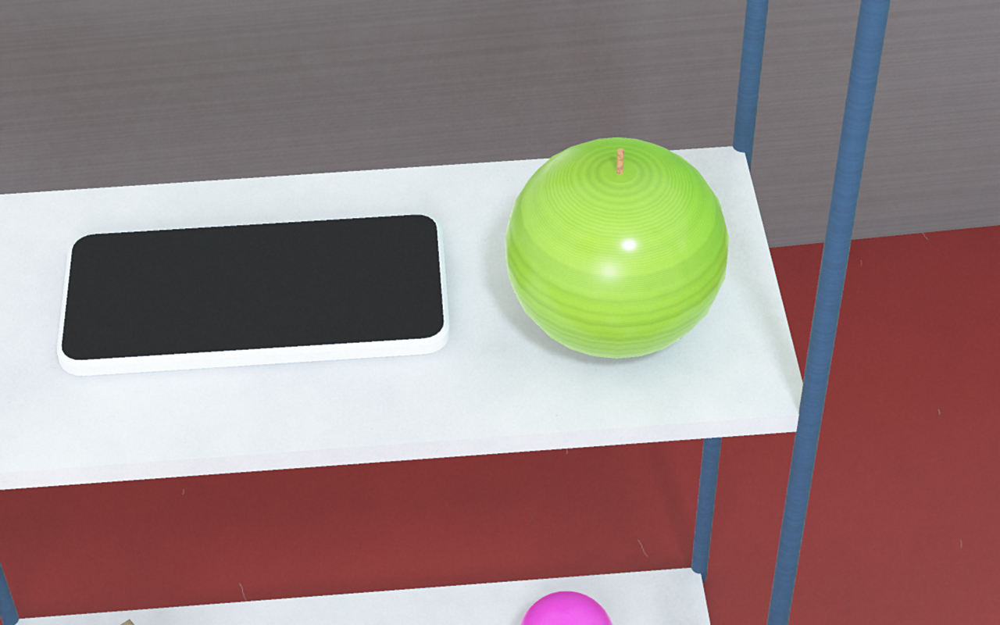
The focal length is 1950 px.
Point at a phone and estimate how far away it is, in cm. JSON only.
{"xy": [253, 294], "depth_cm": 76.4}
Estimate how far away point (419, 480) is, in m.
1.11
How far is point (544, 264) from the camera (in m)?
0.70
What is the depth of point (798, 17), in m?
1.10
